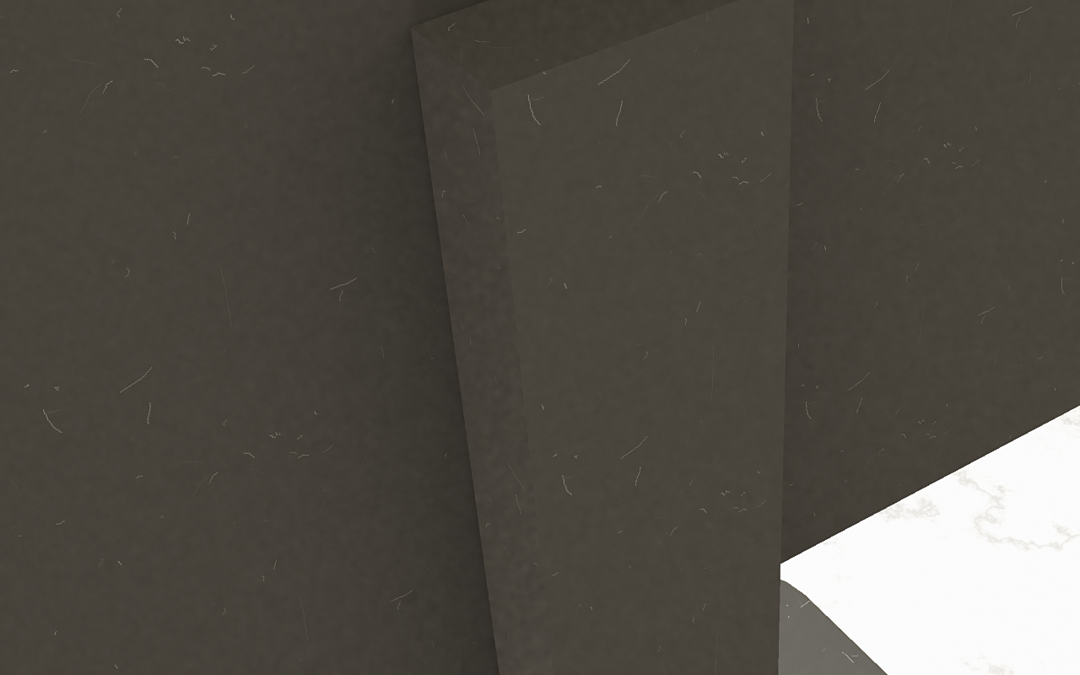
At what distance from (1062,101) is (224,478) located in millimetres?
196

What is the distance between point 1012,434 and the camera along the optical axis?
16.18 inches

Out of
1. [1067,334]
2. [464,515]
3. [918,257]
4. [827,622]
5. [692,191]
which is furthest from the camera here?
[827,622]

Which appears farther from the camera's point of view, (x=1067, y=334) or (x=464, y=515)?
(x=1067, y=334)

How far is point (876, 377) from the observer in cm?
36.8

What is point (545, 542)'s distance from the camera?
29.4cm

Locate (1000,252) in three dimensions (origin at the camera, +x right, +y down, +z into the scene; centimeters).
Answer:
(10.4, -1.9, 36.9)

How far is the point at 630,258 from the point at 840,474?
0.433 feet

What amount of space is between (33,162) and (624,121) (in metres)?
0.09

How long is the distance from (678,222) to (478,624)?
110 mm

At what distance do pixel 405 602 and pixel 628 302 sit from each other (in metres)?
0.09

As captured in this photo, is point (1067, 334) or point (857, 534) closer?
point (1067, 334)

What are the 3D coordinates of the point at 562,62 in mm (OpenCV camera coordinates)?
(3, -40, 241)

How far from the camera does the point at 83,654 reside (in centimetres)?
28.6

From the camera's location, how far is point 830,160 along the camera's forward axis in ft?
1.06

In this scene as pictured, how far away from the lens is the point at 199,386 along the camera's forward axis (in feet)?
0.88

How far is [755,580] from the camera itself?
0.34m

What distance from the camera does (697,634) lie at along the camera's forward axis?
1.098ft

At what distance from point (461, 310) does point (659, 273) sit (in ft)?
0.12

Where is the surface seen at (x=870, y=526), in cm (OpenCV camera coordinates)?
(11.1, 6.3, 55.0)

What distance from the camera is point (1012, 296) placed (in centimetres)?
38.0

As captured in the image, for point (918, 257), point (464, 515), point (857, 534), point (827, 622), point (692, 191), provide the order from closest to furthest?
1. point (692, 191)
2. point (464, 515)
3. point (918, 257)
4. point (827, 622)
5. point (857, 534)

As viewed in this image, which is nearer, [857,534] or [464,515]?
[464,515]
